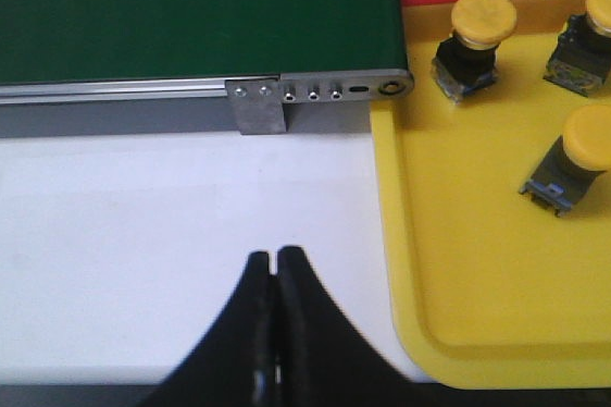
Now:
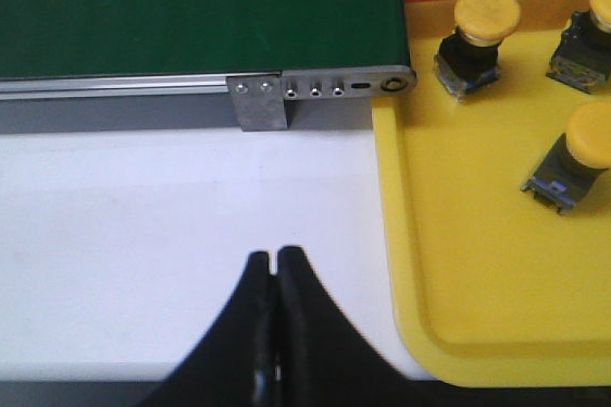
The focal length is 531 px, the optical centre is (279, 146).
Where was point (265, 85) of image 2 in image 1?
[264, 89]
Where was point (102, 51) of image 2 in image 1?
[102, 55]
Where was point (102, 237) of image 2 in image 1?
[102, 241]
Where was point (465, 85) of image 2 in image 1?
[463, 88]
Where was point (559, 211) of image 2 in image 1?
[557, 213]
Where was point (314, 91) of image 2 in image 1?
[312, 95]
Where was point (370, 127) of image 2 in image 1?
[368, 131]
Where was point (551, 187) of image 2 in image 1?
[549, 190]
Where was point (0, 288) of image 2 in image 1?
[0, 292]
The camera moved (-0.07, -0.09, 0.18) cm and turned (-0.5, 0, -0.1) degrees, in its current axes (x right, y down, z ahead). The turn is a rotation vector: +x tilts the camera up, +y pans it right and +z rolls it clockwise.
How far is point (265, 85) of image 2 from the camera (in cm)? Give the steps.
In image 1: (264, 89)
Lens distortion: small
Corrected for the turn = (264, 89) rotated by (0.5, 0, 0.1) degrees = (264, 84)
Disparity in x = 264 - 265 = -1 px, too small to triangulate
Depth ≈ 32.7 cm
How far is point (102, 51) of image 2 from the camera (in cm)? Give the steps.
In image 1: (102, 55)
Lens distortion: small
Corrected for the turn = (102, 55) rotated by (0.5, 0, 0.1) degrees = (102, 50)
Disparity in y = 50 - 51 = -1 px, too small to triangulate
Depth ≈ 34.0 cm
